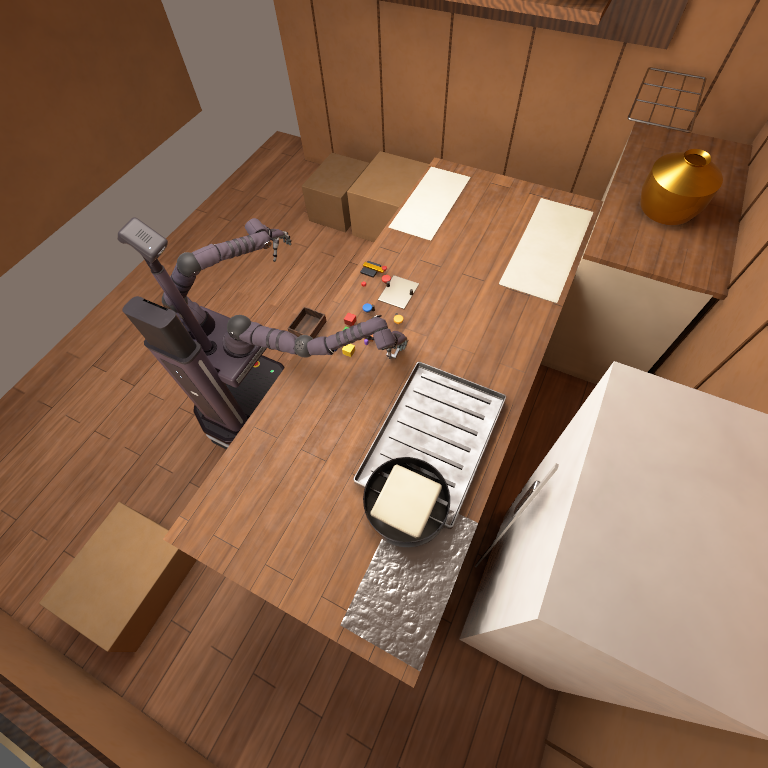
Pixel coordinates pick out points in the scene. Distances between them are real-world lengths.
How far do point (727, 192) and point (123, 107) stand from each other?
4.697 metres

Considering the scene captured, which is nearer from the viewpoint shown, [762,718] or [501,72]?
[762,718]

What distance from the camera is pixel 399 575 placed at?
5.368 feet

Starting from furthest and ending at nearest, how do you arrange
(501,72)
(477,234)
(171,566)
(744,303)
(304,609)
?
(501,72)
(477,234)
(171,566)
(744,303)
(304,609)

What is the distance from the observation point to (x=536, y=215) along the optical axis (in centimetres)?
256.8

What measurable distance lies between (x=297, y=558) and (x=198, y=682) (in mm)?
1131

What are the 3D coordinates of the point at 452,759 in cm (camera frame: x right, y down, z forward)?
(30.5, 167.4, 203.5)

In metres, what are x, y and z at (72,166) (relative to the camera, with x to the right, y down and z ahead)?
(-2.641, -1.844, 3.869)

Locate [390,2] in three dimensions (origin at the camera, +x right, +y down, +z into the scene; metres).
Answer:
(0.042, -2.459, 2.941)

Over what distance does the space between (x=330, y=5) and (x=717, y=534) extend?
12.376 ft

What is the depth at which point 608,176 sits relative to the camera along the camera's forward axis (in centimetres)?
318.2

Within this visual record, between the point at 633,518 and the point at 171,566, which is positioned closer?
the point at 633,518

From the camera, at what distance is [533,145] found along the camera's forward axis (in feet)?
10.657

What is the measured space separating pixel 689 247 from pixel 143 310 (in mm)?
2533

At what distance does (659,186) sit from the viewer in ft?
7.181

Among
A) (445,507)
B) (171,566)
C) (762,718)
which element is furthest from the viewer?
(171,566)

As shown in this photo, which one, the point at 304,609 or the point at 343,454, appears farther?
the point at 343,454

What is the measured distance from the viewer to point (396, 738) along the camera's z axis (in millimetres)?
2080

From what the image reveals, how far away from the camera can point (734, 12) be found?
2.278 metres

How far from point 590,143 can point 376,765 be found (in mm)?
3752

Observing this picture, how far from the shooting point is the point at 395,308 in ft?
7.449

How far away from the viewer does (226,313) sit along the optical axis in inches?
133.92

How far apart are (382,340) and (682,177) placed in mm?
1635
